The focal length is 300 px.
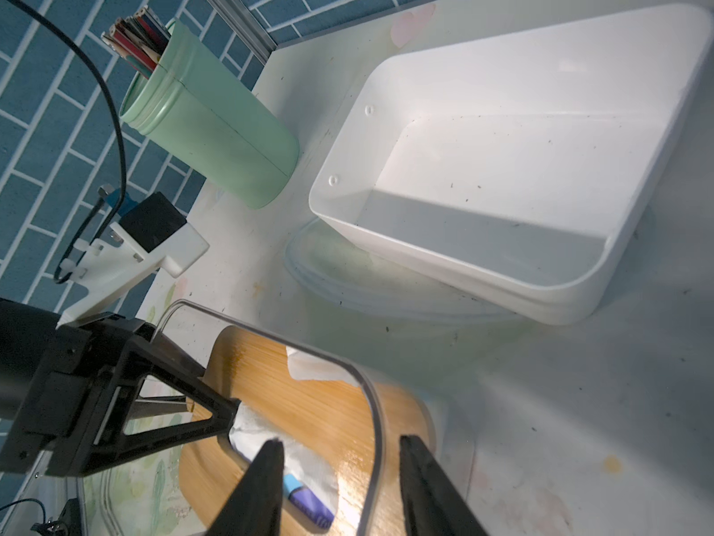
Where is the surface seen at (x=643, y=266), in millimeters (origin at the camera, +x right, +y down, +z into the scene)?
(142, 0, 163)

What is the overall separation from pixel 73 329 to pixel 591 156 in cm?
29.6

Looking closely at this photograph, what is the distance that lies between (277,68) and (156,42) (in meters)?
0.291

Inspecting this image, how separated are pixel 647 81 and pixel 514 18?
13.7cm

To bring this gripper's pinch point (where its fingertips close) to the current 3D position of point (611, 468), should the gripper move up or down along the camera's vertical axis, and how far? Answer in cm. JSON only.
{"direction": "down", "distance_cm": 3.1}

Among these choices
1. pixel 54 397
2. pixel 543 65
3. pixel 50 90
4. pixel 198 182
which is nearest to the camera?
pixel 54 397

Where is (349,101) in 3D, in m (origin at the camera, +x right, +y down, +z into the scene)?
(-0.010, -0.182, 0.362)

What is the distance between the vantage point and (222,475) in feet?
0.537

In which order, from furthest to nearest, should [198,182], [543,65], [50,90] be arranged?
[198,182] > [50,90] > [543,65]

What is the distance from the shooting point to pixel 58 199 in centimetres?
43.6

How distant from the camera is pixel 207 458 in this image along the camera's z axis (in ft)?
0.570

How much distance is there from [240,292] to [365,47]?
1.057ft

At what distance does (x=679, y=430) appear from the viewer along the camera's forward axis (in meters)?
0.137

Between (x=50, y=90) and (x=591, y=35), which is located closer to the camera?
(x=591, y=35)

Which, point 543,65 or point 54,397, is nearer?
point 54,397

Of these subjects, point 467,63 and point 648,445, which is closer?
point 648,445

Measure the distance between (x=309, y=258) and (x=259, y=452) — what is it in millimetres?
229

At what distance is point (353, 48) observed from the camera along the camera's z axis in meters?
0.399

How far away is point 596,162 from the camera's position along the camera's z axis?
0.190m

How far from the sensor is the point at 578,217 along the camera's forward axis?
0.185 m

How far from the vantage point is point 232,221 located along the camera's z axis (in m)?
0.420

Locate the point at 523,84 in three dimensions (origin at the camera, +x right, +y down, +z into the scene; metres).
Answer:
(0.108, -0.112, 0.211)

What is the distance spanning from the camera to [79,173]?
44.3 centimetres

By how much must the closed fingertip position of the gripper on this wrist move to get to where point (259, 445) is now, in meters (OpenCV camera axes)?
(-0.046, 0.036, 0.063)

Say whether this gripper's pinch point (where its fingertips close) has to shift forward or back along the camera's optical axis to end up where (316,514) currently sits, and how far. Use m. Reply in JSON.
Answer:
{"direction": "forward", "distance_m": 0.036}

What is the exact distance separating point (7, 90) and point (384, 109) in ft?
1.686

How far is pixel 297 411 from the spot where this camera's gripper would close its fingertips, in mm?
61
